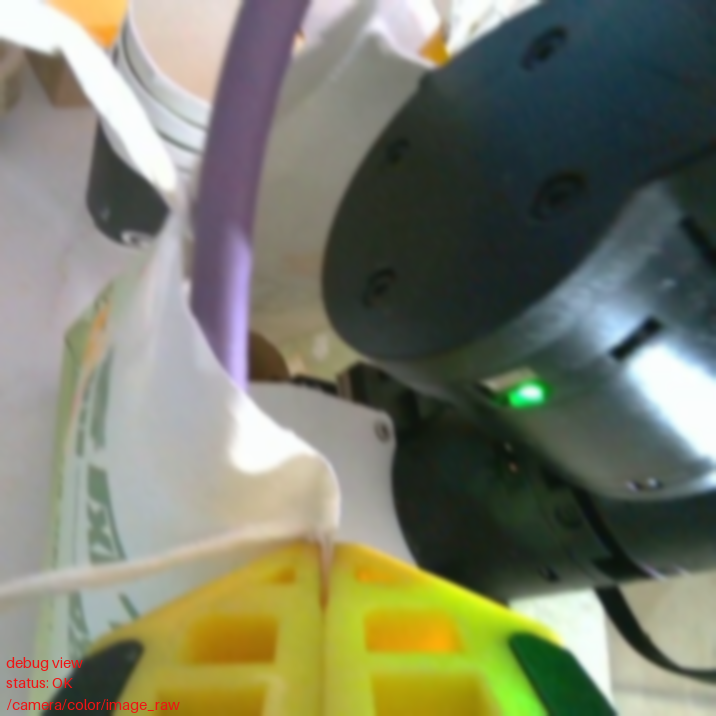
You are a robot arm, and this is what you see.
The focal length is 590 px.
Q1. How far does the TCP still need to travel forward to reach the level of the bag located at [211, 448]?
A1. 0.7 centimeters.

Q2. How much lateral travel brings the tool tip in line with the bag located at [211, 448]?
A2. Left: 1.8 centimeters.

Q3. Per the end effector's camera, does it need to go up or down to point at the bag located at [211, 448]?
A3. Up.

